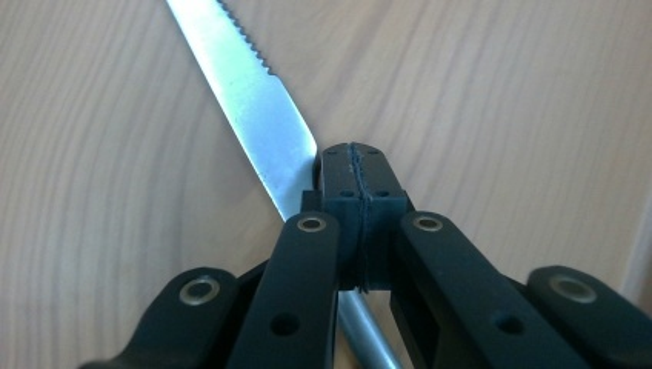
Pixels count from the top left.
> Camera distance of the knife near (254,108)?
~0.107 m
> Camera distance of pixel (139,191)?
~0.107 m
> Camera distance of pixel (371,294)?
~0.100 m
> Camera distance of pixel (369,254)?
~0.083 m
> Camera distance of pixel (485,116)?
~0.113 m
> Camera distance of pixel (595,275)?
~0.116 m
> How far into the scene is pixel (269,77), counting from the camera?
~0.108 m
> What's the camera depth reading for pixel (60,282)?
~0.105 m
